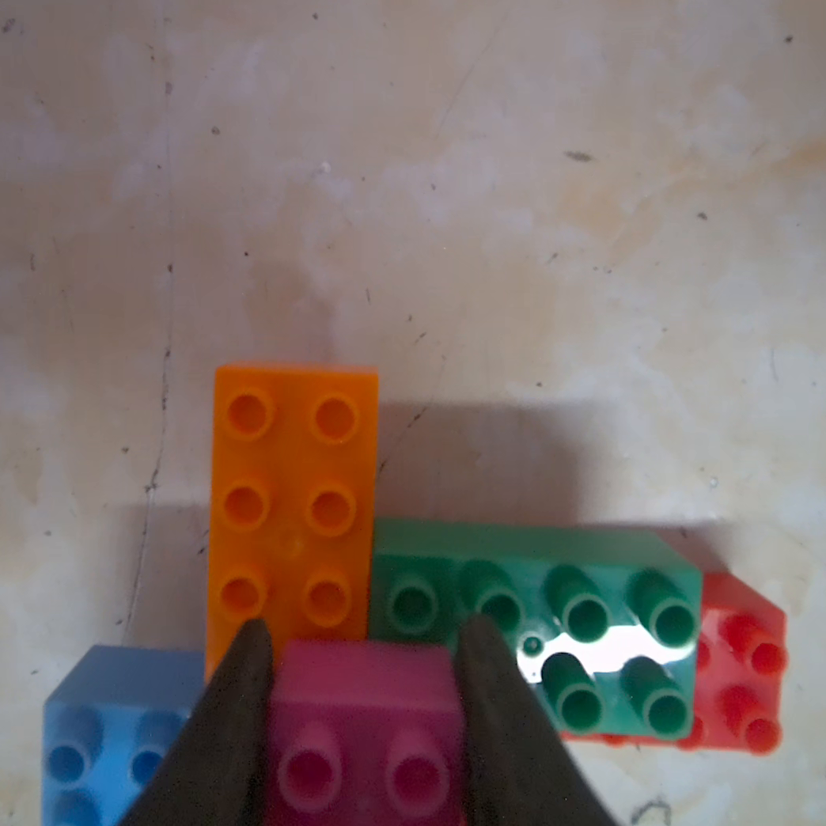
hand-frame displacement to the blue brick near column 118, row 710 ... left 48 mm / down 21 mm / forward 2 mm
claw tip to the pink square brick near column 365, row 710 distance ... 17 mm
